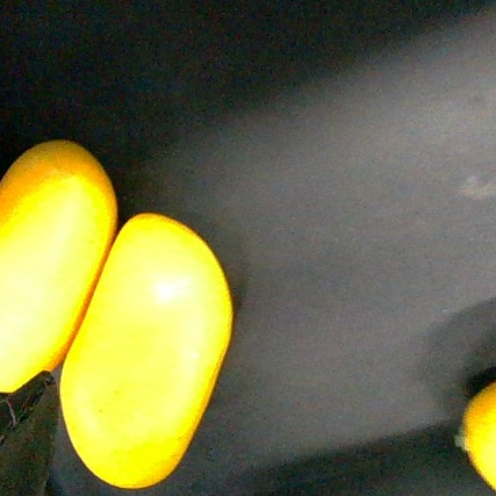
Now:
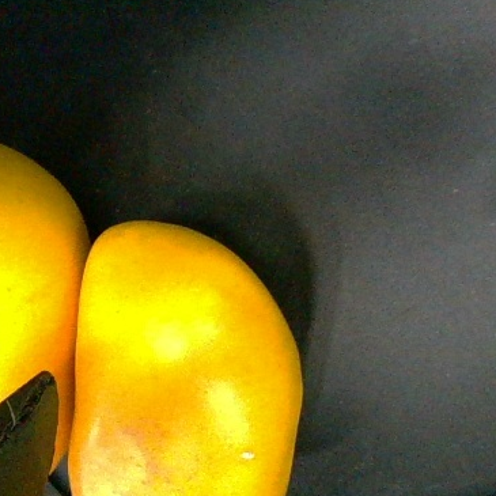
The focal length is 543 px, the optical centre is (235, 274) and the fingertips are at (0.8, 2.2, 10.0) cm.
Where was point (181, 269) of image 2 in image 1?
[177, 249]
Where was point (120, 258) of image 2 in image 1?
[144, 233]
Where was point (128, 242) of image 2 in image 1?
[151, 224]
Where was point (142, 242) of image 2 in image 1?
[159, 226]
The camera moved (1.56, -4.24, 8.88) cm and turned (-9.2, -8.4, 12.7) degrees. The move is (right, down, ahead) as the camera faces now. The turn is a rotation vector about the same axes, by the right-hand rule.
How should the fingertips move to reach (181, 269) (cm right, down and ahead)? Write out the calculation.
Same point in image 1: (177, 249)
Lens distortion: small
Without the rotation = (177, 249) rotated by (9.2, 8.4, -12.7) degrees = (242, 166)
Parallax in y = 166 - 269 = -103 px
Pixels from centre = 166 - 274 = -108 px
Depth = (focal length · move down - pixels from centre · move ahead) / parallax = (543 · (-4.24) - (-108) · 8.88) / (-103) = (-2302.32 - (-959.04)) / (-103) = -1343.28 / (-103) = 13.0 cm
Right of the camera = (x - centre x) · depth / focal length = (181 - 235) · 13.0 / 543 = -1.3 cm
Down from the camera = (y - centre y) · depth / focal length = (269 - 274) · 13.0 / 543 = -0.1 cm
Offset = (right, down, depth) - fingertips = (-1.3, -0.1, 13.0) - (0.8, 2.2, 10.0) = (-2.1, -2.3, 3.0) cm
Between the fingers? no
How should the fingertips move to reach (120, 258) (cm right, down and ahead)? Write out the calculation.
Same point in image 1: (144, 233)
Lens distortion: small
Without the rotation = (144, 233) rotated by (9.2, 8.4, -12.7) degrees = (206, 158)
Parallax in y = 158 - 258 = -100 px
Pixels from centre = 158 - 274 = -116 px
Depth = (focal length · move down - pixels from centre · move ahead) / parallax = (543 · (-4.24) - (-116) · 8.88) / (-100) = (-2302.32 - (-1030.08)) / (-100) = -1272.24 / (-100) = 12.7 cm
Right of the camera = (x - centre x) · depth / focal length = (120 - 235) · 12.7 / 543 = -2.7 cm
Down from the camera = (y - centre y) · depth / focal length = (258 - 274) · 12.7 / 543 = -0.4 cm
Offset = (right, down, depth) - fingertips = (-2.7, -0.4, 12.7) - (0.8, 2.2, 10.0) = (-3.5, -2.6, 2.7) cm
Between the fingers? no
